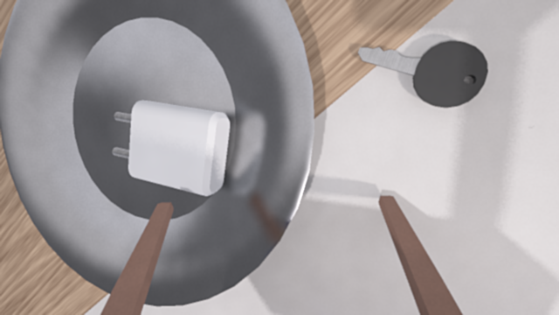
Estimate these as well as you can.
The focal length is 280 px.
Query: What left-right shift would put the TCP in line with the plate at pixel [167, 62]? A rough figure will do.
Result: Left by 0.06m.
Query: does the plug at pixel [176, 146] fall within 0.03m of gripper tips
Result: No.
Query: gripper pushed 0.052m where it points... still short of the key at pixel [438, 71]?
Result: No.
Query: From the tips of the fingers, how far is it to the spot at pixel [28, 32]? A rough figure will do.
Result: 0.17m.
Query: Does the direction the gripper faces take it within 0.044m of the spot at pixel [126, 181]?
Result: No.
Query: From the wrist camera view, is the spot at pixel [504, 76] on the gripper's left side?
Result: No.
